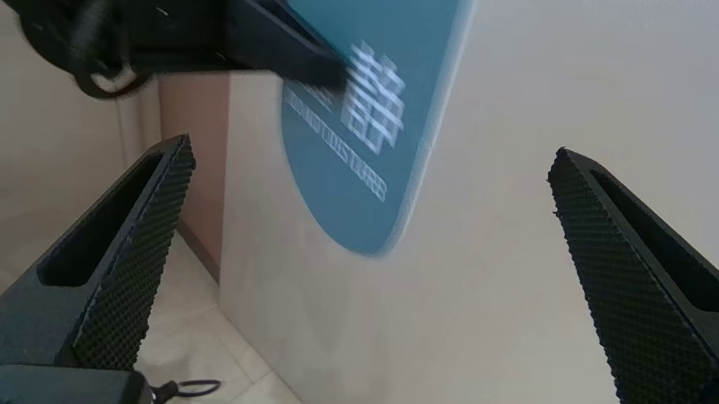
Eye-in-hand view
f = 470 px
Between pixel column 376, row 309 and pixel column 477, row 59, which is nearer the lens? Answer: Pixel column 477, row 59 sits closer.
Determine the distance from the sign at column 370, row 25 to pixel column 344, row 72. (in mm)
Don't guess: give 'absent' if it isn't shown. Answer: About 17mm, straight-line.
How much farther from the viewer is pixel column 285, row 314 than pixel column 398, row 64, in mm? Answer: The gap is 625mm.
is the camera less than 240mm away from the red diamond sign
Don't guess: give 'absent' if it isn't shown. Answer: absent
